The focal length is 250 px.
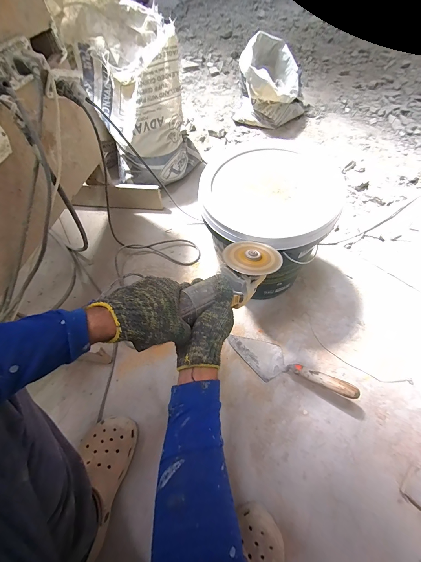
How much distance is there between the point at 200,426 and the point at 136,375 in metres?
0.400

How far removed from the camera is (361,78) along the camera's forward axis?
1445 millimetres

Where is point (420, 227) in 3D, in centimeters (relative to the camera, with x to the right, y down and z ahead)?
(70.9, -18.1, 84.5)

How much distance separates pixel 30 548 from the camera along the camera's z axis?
27.7 centimetres

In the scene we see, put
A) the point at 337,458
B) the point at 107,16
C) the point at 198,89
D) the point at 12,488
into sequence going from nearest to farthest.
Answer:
the point at 12,488
the point at 337,458
the point at 107,16
the point at 198,89

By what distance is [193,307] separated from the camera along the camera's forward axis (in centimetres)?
37.8

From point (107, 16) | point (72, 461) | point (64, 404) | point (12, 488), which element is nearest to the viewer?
point (12, 488)

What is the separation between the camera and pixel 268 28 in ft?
6.365

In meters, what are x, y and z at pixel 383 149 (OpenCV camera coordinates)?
(0.777, -0.589, 1.118)

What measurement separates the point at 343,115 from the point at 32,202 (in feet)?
4.766

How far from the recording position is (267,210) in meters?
0.524

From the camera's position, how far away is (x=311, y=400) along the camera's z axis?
24.36 inches

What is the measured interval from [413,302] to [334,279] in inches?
8.61

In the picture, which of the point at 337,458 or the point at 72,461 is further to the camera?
the point at 337,458

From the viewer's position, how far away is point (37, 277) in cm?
85.0

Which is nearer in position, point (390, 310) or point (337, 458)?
point (337, 458)

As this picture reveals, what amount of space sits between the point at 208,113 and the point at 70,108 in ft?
3.056

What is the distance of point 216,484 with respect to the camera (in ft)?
0.992

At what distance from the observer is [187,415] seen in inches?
13.13

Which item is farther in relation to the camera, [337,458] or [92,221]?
[92,221]

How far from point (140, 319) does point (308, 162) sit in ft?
1.671

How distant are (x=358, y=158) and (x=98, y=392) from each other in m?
1.325

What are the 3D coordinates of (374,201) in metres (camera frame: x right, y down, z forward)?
(0.619, -0.301, 0.944)
